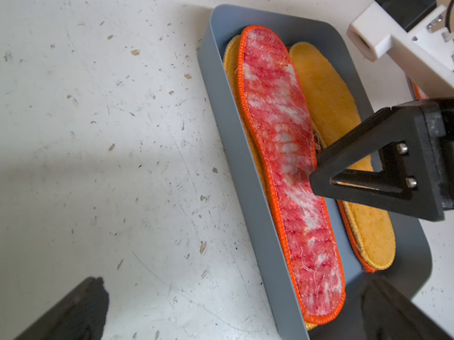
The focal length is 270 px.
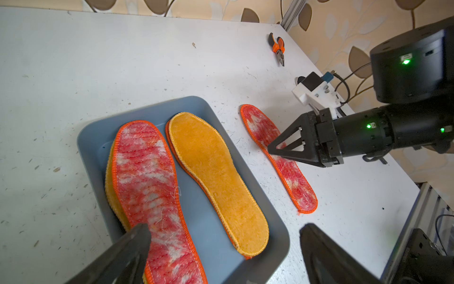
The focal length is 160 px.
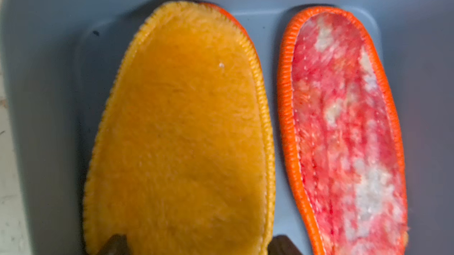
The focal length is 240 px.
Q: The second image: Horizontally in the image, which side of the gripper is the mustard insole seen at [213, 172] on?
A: left
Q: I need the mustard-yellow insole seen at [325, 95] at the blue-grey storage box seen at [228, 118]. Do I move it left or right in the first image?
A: left
